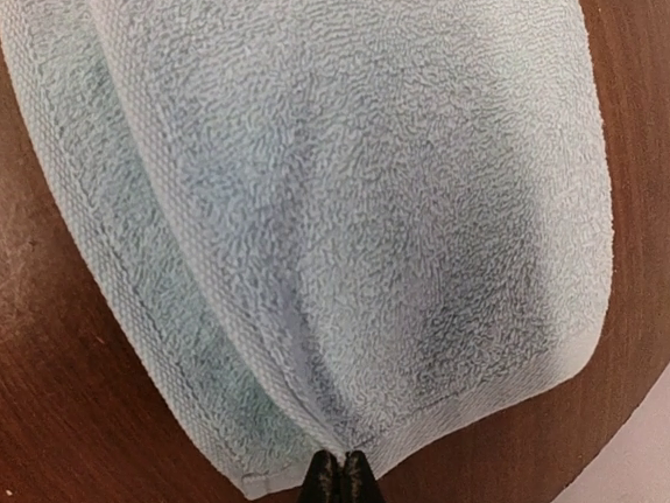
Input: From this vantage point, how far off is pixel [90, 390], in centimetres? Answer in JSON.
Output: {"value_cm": 8.3}
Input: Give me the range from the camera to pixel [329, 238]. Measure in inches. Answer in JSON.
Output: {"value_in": 3.8}
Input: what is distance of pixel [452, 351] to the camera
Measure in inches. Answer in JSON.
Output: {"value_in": 4.7}
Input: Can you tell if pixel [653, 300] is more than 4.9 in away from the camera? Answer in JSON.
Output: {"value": true}
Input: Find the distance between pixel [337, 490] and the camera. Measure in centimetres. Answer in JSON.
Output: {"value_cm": 7.4}
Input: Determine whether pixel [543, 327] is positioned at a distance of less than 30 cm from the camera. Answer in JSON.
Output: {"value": true}
